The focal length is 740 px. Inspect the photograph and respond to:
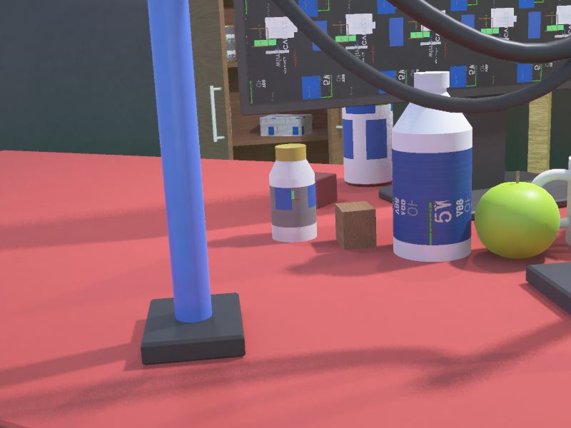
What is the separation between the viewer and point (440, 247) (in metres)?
0.641

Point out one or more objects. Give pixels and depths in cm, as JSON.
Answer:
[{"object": "bottle", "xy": [432, 179], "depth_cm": 62.7}, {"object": "block", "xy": [355, 225], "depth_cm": 68.9}, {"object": "can", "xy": [367, 145], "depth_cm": 95.4}]

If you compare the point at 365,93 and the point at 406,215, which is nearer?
the point at 406,215

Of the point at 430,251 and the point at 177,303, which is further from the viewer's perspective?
the point at 430,251

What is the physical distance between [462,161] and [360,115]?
0.333 metres

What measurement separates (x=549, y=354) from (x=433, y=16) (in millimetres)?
222

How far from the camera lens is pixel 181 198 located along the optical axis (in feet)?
1.549

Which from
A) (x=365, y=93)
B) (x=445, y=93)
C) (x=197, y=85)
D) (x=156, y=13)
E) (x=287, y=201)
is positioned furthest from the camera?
(x=197, y=85)

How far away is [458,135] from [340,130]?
1.793m

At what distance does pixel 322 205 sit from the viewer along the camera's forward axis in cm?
86.9

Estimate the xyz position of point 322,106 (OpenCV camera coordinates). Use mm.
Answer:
(39, -113, 779)

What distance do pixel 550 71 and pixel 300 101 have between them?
31.3 centimetres

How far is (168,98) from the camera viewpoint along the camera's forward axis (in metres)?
0.458

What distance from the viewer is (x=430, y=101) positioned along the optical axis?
482 mm

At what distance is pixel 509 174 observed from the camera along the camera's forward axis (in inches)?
37.67

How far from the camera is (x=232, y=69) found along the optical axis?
269.8cm

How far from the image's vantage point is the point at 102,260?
2.294ft

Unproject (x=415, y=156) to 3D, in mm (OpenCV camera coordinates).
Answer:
(110, -49, 628)
